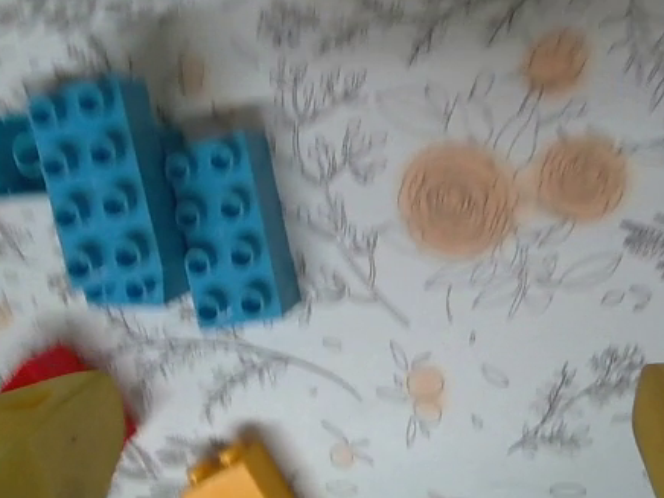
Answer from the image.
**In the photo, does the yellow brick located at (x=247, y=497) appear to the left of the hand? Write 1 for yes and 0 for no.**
1

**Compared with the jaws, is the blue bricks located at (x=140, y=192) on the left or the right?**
The blue bricks located at (x=140, y=192)? left.

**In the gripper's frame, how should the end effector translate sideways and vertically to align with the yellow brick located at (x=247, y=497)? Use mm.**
In the end effector's frame, pointing the fingers straight at the yellow brick located at (x=247, y=497) calls for a shift of 44 mm to the left and 121 mm down.

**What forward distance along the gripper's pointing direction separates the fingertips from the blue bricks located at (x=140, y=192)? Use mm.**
The blue bricks located at (x=140, y=192) is 95 mm ahead.

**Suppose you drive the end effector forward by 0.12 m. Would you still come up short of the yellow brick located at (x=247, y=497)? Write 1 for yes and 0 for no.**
0

